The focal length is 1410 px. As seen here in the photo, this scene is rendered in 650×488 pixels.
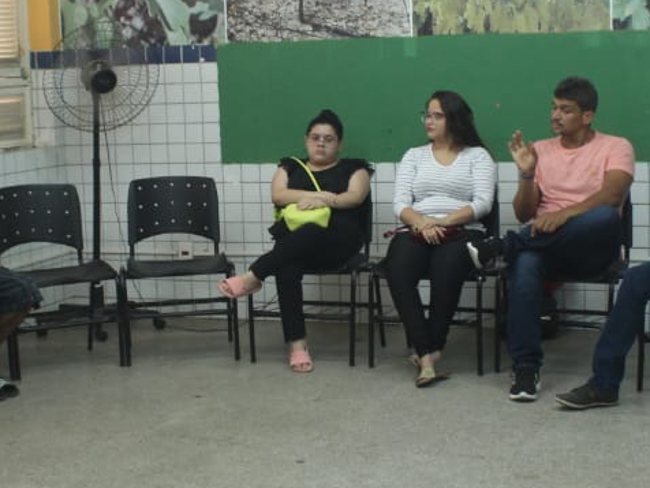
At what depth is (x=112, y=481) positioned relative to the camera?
451cm

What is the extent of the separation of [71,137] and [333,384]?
2491 mm

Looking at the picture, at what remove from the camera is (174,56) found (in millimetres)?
7226

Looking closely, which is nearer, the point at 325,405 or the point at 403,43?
the point at 325,405

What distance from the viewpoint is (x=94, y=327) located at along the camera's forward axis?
6.76 meters

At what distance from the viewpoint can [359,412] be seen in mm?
5321

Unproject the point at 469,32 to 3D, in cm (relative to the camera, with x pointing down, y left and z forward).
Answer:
(-102, -69, 673)

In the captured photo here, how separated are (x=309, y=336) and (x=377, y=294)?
71 cm

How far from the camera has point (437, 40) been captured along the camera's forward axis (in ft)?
22.2

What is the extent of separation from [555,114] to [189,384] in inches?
75.4

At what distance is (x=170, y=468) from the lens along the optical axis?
465 cm

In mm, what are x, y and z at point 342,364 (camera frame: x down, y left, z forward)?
(524, -74, 6154)

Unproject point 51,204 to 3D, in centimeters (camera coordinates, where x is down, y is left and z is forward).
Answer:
(-19, 128, 657)

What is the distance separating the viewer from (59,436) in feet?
16.7

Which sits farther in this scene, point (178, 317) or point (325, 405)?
point (178, 317)

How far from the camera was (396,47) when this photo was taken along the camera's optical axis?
682 cm

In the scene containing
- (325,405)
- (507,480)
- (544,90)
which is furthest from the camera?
(544,90)

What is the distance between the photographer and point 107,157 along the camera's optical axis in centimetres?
742

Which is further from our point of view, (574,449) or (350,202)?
(350,202)

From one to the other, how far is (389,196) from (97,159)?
4.80 feet

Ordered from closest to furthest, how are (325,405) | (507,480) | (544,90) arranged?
(507,480), (325,405), (544,90)

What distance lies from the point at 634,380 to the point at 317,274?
62.3 inches

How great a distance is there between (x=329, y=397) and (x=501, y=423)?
30.3 inches
